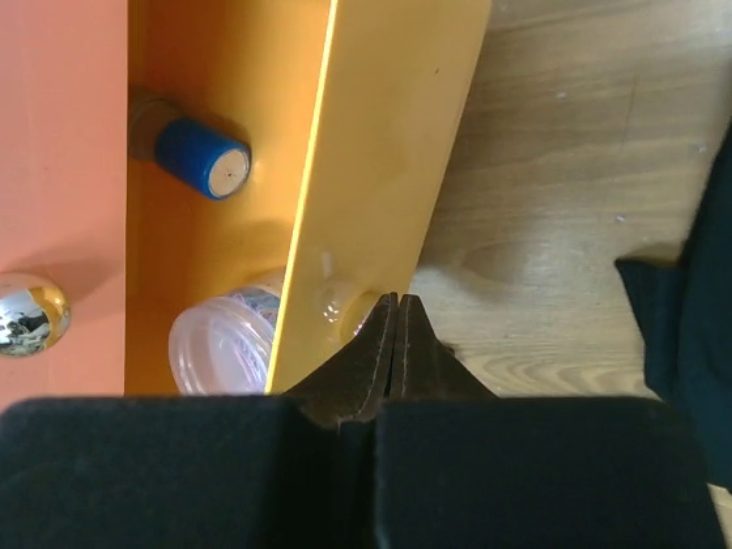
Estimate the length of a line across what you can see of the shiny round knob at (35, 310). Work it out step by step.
Actual span ≈ 2.2 cm
Endpoints: (35, 276), (35, 353)
Apparent span = 353 − 276 = 77 px
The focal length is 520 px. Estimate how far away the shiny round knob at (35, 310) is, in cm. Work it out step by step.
Depth = focal length × actual span ÷ apparent span = 520 × 2.2 ÷ 77 = 14.9 cm
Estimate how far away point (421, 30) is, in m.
0.134
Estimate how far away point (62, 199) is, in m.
0.150
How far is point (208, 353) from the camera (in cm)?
20.2
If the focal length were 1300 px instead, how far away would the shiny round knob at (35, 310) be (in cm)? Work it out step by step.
Depth = focal length × actual span ÷ apparent span = 1300 × 2.2 ÷ 77 = 37.1 cm
